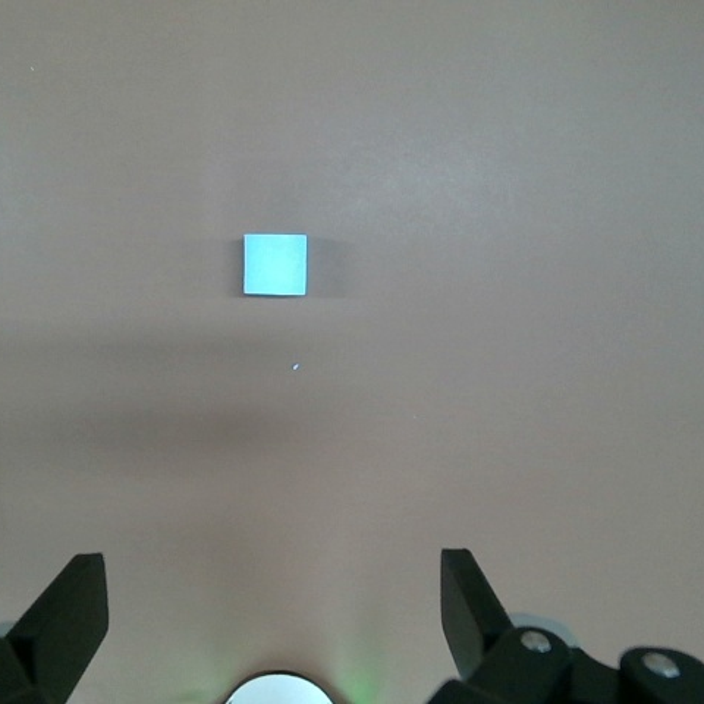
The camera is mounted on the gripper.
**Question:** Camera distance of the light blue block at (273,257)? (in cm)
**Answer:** Roughly 55.4 cm

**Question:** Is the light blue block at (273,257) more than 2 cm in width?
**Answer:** Yes

